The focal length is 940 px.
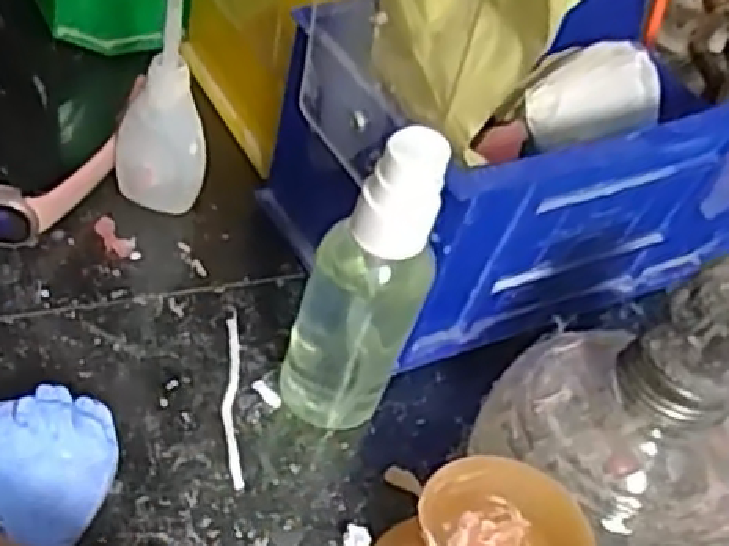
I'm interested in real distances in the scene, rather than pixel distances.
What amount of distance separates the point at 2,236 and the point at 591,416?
212 millimetres

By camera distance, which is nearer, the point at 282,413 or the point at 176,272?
the point at 282,413

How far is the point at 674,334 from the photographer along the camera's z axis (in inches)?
10.52

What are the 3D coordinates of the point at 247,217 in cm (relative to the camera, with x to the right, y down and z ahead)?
(-4.8, -2.3, 38.6)

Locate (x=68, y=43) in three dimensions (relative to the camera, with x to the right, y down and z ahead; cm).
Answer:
(-13.8, -10.9, 42.9)

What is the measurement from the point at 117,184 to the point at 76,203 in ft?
0.070

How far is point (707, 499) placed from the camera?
0.935 ft

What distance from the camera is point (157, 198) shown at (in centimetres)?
37.5

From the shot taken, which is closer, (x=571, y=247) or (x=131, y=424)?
(x=131, y=424)

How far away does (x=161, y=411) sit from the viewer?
0.312m

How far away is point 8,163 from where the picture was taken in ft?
1.269

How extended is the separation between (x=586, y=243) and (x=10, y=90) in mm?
251

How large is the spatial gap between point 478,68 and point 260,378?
12.7 centimetres

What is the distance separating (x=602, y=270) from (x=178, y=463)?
0.174 metres

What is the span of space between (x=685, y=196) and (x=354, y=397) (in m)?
0.136

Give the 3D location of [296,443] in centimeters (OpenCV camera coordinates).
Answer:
(-2.3, 5.7, 31.7)

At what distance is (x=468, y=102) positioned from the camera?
273 mm

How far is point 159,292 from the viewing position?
0.353 meters

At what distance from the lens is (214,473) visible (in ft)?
0.987

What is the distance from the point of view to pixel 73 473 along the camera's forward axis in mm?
277

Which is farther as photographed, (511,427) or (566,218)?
(566,218)
